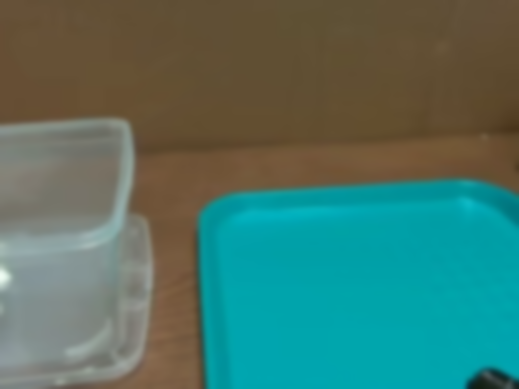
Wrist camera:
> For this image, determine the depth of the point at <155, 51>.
I'd estimate 552 mm.
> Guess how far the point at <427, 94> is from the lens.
That's 631 mm.
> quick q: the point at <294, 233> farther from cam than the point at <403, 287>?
Yes
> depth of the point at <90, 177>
That's 425 mm.
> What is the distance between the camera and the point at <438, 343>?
About 329 mm from the camera.
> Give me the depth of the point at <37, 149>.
Looks like 402 mm.
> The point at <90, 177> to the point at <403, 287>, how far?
It's about 276 mm.
